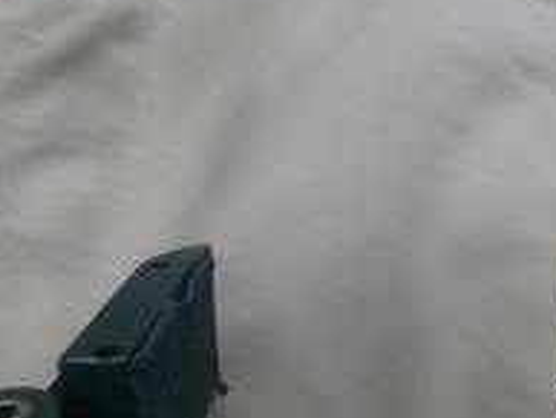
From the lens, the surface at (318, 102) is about 185 mm away.
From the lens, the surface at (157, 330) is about 78 mm away.
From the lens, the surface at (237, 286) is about 150 mm away.
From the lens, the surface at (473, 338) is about 140 mm away.
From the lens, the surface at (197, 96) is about 187 mm away.
